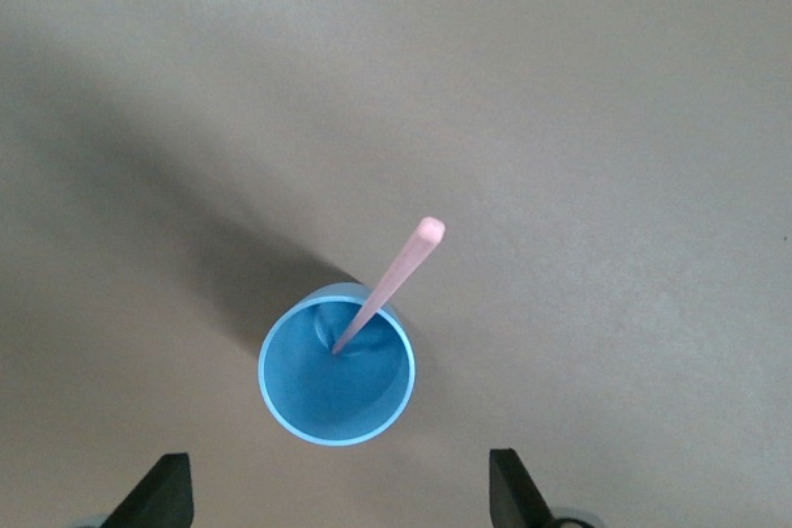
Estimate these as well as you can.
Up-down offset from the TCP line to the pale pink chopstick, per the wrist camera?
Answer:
7.2 centimeters up in the wrist view.
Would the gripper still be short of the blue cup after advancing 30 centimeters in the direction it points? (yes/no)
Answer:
No.
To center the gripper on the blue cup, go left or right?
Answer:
It's left for the blue cup.
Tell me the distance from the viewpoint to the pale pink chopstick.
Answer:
Approximately 15.1 centimeters.
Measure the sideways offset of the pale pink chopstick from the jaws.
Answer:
Close to 2.6 centimeters to the right.
